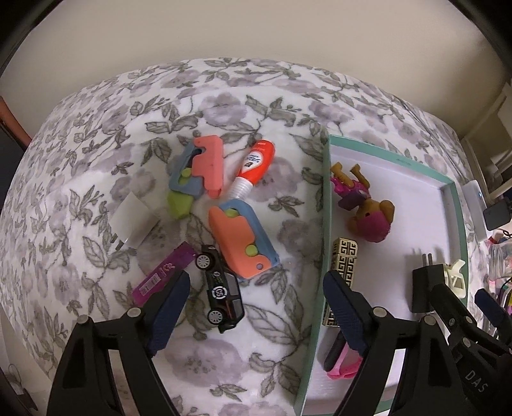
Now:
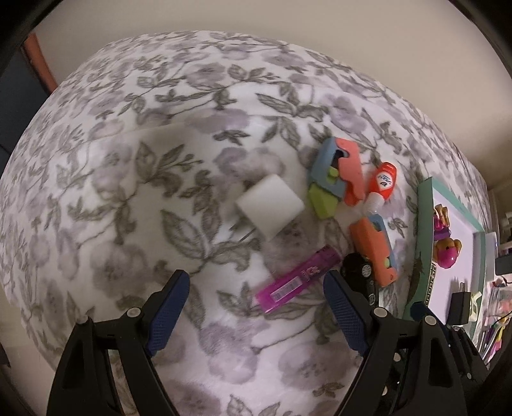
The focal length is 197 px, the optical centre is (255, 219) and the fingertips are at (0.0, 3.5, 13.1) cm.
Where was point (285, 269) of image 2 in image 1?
[152, 267]
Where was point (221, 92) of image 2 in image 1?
[120, 132]
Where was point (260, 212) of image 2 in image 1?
[117, 227]
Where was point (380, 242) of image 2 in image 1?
[237, 229]
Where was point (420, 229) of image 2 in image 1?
[324, 201]
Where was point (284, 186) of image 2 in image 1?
[136, 199]
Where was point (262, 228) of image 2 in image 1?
[121, 238]
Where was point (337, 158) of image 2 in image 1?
[192, 158]
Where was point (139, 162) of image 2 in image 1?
[71, 205]
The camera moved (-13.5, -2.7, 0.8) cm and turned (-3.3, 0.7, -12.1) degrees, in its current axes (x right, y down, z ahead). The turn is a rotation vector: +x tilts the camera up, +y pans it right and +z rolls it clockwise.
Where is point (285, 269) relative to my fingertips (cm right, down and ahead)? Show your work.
In image 1: (152, 267)
Lens distortion: too large to triangulate
Depth by eye: about 16.5 cm
Right of the camera = (x - centre x) * depth / focal length = (285 - 255) * 16.5 / 197 = 2.5 cm
Down from the camera = (y - centre y) * depth / focal length = (269 - 219) * 16.5 / 197 = 4.2 cm
From the fingertips = (right, down, depth) - fingertips = (2.5, 4.2, 16.5) - (0.0, 3.5, 13.1) = (2.5, 0.7, 3.4) cm
Between the fingers? no
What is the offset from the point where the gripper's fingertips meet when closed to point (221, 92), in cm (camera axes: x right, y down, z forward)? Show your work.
In image 1: (120, 132)
Lens distortion: too large to triangulate
Depth by eye: about 21.4 cm
Right of the camera: about -4.4 cm
Down from the camera: about -16.4 cm
From the fingertips = (right, down, depth) - fingertips = (-4.4, -16.4, 21.4) - (0.0, 3.5, 13.1) = (-4.4, -19.9, 8.3) cm
Between the fingers? no
